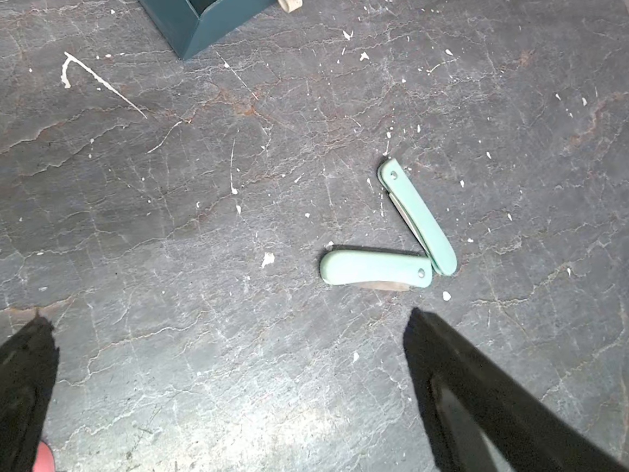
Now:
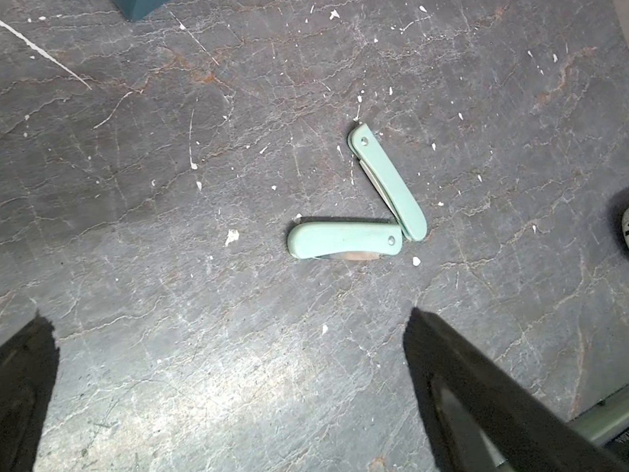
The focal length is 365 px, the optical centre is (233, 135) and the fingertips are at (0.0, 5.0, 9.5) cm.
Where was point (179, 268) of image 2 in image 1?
[219, 285]
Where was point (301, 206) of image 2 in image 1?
[333, 234]
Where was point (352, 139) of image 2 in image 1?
[382, 173]
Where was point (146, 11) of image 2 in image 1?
[196, 51]
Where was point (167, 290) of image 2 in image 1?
[207, 306]
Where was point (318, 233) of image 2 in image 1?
[348, 260]
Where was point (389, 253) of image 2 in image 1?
[419, 286]
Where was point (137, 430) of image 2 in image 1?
[177, 439]
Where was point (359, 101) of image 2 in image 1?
[388, 137]
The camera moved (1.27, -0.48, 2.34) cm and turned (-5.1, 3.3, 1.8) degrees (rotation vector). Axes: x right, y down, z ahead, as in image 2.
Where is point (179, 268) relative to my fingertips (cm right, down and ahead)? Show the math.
Match in image 1: (219, 285)
Lens distortion: small
With the camera's turn undone = (219, 285) rotated by (5.1, -3.3, -1.8) degrees = (203, 249)
Shift in x = 203 - 179 = 24 px
Pixels from centre = 203 - 233 = -30 px
Depth = (focal length * move right - pixels from centre * move ahead) / shift = (365 * 1.27 - (-30) * 2.34) / 24 = (463.55 - (-70.2)) / 24 = 533.75 / 24 = 22.2 cm
Right of the camera ~ -3.3 cm
Down from the camera ~ 7.6 cm
Offset = (right, down, depth) - fingertips = (-3.3, 7.6, 22.2) - (0.0, 5.0, 9.5) = (-3.3, 2.6, 12.7) cm
If I closed now, would that point be between the fingertips? no
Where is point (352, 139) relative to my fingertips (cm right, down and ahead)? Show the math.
Match in image 1: (382, 173)
Lens distortion: small
With the camera's turn undone = (382, 173) rotated by (5.1, -3.3, -1.8) degrees = (358, 136)
Shift in x = 358 - 352 = 6 px, too small to triangulate
Depth by eye ~ 28.7 cm
Right of the camera = (x - centre x) * depth / focal length = (352 - 233) * 28.7 / 365 = 9.4 cm
Down from the camera = (y - centre y) * depth / focal length = (139 - 135) * 28.7 / 365 = 0.3 cm
Offset = (right, down, depth) - fingertips = (9.4, 0.3, 28.7) - (0.0, 5.0, 9.5) = (9.4, -4.7, 19.2) cm
If I closed now, would that point be between the fingertips? no
